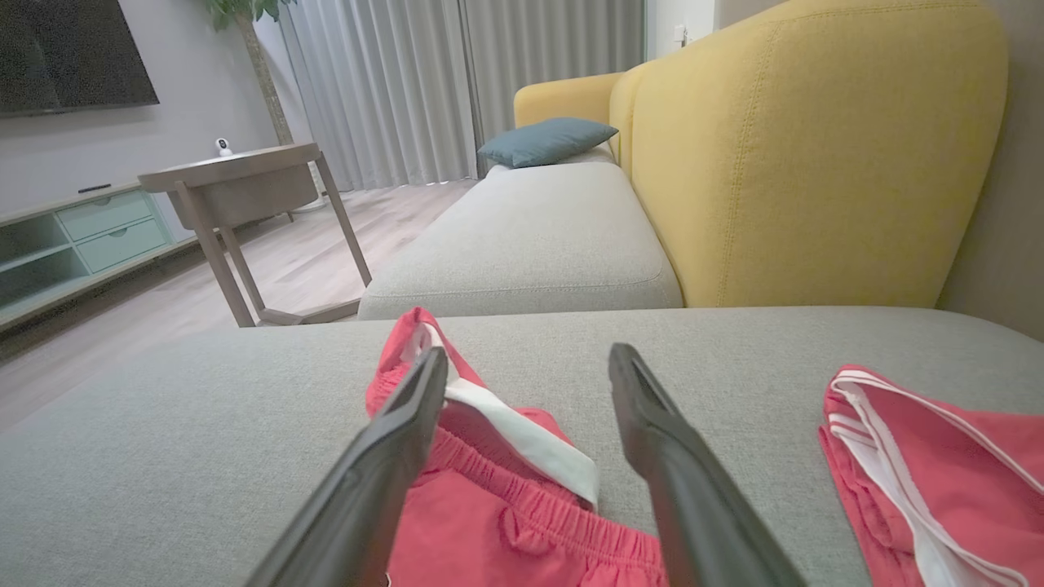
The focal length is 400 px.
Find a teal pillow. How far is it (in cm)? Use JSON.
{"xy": [552, 139], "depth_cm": 163.4}
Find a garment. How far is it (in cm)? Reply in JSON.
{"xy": [936, 465], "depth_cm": 20.8}
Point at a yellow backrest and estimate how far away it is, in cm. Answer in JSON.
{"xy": [810, 125], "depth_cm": 43.1}
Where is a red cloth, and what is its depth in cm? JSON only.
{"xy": [498, 528], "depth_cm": 18.1}
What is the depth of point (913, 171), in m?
0.433
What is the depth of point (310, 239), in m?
2.498
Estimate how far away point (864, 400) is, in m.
0.228
